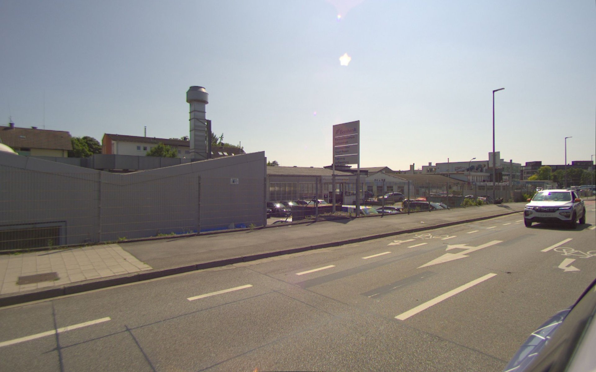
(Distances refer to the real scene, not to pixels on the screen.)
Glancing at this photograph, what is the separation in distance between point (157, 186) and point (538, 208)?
1544cm

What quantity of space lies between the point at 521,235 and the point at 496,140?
18912mm

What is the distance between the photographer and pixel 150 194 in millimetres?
12818

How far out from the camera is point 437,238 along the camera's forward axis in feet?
31.2

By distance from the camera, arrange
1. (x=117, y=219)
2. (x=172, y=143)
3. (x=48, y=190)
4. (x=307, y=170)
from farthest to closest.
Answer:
1. (x=172, y=143)
2. (x=307, y=170)
3. (x=117, y=219)
4. (x=48, y=190)

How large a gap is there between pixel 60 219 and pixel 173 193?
13.3 ft

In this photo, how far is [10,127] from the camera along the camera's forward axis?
54.4m

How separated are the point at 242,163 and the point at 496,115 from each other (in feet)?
72.3

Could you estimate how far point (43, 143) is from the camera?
54056 millimetres

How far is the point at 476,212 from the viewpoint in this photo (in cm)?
1763

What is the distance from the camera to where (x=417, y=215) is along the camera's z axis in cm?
1516

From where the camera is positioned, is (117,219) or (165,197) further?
(165,197)

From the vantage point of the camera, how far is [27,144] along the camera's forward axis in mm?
52229

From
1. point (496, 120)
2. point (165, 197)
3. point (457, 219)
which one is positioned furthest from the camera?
point (496, 120)

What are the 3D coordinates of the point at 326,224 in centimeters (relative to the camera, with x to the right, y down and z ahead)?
(117, 149, 1123)

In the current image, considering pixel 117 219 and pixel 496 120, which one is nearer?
pixel 117 219

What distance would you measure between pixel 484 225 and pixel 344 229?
6.55 meters

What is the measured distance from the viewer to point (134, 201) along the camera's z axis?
12.4 metres

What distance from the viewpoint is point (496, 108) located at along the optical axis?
1002 inches

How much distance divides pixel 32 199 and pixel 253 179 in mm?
8830

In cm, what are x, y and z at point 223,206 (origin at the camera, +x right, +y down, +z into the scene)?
(-343, 113, 1500)

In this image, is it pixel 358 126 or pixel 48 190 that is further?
pixel 358 126

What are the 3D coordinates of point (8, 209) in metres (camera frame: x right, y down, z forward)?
(-9.26, 0.84, 10.00)
